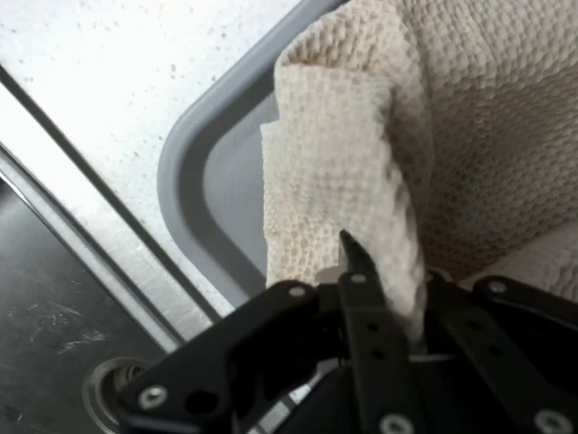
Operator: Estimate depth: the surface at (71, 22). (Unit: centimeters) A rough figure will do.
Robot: 22 centimetres.
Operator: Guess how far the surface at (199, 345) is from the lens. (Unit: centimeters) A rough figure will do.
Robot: 10 centimetres.
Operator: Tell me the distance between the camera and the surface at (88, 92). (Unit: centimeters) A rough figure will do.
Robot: 23 centimetres.
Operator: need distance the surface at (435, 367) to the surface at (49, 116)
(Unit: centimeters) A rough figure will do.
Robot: 23 centimetres.
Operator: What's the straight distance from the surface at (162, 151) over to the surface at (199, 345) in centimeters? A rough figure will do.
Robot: 14 centimetres.
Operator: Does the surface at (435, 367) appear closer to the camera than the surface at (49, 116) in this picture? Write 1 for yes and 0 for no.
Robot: 1
